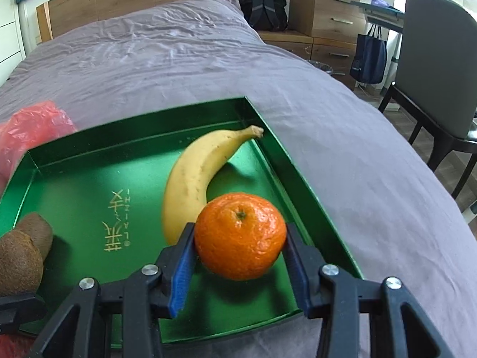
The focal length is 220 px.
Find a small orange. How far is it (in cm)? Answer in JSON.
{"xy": [239, 230], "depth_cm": 9.3}
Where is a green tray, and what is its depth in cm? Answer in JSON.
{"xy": [75, 178], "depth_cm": 19.1}
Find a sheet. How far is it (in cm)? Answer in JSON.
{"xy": [195, 50], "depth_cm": 50.8}
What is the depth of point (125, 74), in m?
0.398
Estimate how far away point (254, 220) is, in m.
0.096
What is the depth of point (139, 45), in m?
0.603
